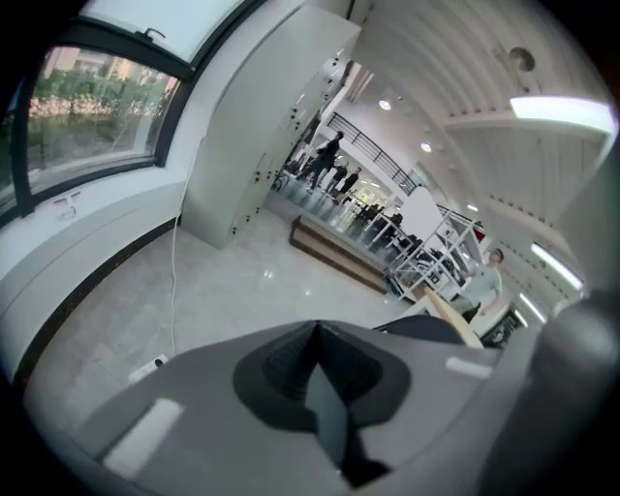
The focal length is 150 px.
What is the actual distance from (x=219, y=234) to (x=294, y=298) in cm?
77.5

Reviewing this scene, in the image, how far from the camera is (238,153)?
73.0 centimetres

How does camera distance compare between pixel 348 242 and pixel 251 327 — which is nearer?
pixel 251 327

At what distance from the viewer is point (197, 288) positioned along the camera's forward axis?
28.89 inches

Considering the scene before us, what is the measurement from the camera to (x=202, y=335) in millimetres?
574

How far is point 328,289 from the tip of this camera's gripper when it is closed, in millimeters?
1469

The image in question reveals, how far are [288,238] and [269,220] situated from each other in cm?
38.6

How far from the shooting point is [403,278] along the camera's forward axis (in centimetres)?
276.9

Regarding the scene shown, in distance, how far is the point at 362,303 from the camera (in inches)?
66.03

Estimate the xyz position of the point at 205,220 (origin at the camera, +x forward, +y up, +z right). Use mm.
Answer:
(925, 216, -799)

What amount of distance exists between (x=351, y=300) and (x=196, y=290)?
1.455m

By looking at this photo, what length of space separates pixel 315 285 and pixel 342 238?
3.977 ft

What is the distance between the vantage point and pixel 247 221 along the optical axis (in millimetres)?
1312

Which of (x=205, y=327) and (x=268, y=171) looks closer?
(x=205, y=327)

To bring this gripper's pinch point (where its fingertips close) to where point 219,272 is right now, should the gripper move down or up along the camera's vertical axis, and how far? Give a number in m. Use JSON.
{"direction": "down", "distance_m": 0.108}

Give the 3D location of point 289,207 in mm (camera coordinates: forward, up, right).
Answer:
(2172, 642, -386)

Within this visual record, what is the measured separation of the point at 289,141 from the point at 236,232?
92.3 cm

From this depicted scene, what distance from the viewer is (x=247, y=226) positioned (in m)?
1.528

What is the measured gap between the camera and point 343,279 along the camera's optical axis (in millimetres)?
1852

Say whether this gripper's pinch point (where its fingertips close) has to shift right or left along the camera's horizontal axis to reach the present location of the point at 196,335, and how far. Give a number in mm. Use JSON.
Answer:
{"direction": "left", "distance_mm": 599}

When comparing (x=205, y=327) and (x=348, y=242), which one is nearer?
(x=205, y=327)

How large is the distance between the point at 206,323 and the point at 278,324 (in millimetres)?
439

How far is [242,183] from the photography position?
2.706ft

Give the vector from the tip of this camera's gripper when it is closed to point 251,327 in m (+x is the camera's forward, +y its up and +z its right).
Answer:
(0.659, -0.411, -0.381)

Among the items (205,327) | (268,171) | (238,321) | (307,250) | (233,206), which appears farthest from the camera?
(307,250)

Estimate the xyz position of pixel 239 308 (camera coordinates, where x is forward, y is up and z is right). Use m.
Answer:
(0.818, -0.367, -0.464)

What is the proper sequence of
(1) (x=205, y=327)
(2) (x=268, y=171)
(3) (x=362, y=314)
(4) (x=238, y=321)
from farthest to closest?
(3) (x=362, y=314) > (2) (x=268, y=171) > (4) (x=238, y=321) > (1) (x=205, y=327)
